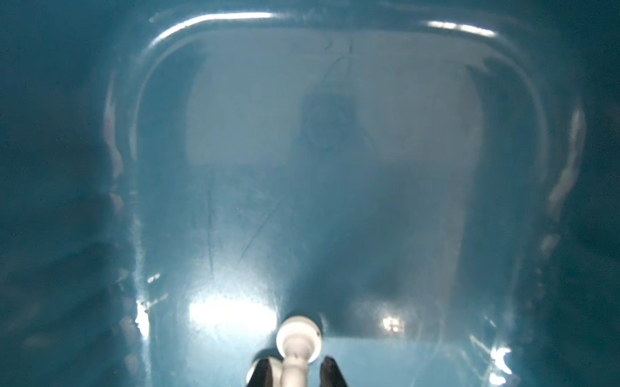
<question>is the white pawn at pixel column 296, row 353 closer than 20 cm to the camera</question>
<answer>Yes.</answer>
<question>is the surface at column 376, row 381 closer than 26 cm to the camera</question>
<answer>Yes.</answer>
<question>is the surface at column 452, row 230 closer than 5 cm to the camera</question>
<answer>No.</answer>
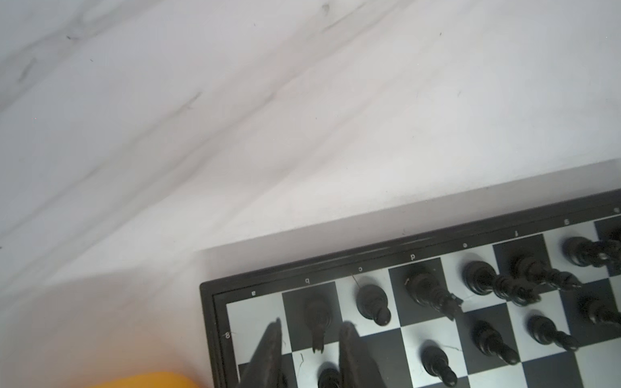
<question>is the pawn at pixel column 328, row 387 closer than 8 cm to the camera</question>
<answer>No.</answer>
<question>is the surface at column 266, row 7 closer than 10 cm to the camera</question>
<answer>No.</answer>
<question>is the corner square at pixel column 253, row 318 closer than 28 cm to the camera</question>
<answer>Yes.</answer>
